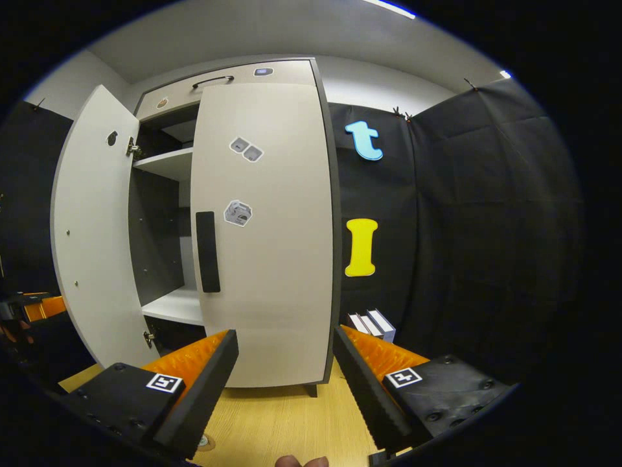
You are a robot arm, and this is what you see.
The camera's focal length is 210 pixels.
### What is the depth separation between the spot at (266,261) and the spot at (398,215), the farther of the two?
63.5 cm

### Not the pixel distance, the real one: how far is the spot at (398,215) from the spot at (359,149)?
42.6 cm

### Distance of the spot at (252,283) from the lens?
36.3 cm

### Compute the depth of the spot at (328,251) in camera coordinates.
37.8 cm

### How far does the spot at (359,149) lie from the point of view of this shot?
98.5 cm

